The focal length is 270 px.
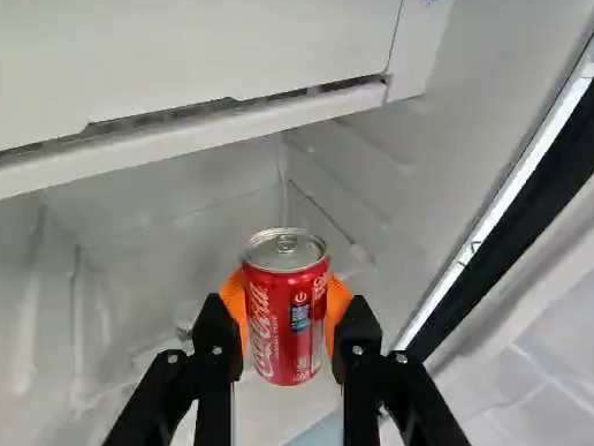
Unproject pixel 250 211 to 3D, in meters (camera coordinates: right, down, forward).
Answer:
(-0.099, -0.023, 0.587)

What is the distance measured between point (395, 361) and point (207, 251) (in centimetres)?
51.8

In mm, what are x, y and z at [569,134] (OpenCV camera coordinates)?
(181, -59, 186)

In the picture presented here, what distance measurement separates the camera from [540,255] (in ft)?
0.676

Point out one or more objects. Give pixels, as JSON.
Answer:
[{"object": "red drink can", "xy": [286, 310]}]

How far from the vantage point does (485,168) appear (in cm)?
23.3

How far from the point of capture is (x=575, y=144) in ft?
0.606

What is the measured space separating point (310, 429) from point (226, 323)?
1.906 feet

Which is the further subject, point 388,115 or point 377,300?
point 377,300

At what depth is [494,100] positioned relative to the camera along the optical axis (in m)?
0.211

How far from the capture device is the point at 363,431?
90mm

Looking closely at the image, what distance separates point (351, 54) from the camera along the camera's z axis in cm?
19.4

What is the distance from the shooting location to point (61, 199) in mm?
402

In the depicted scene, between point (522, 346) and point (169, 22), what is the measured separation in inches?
12.77

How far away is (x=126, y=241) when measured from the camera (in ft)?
1.615

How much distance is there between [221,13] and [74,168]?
0.366 feet

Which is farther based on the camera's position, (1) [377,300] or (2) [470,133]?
(1) [377,300]

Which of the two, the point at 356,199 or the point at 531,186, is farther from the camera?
the point at 356,199
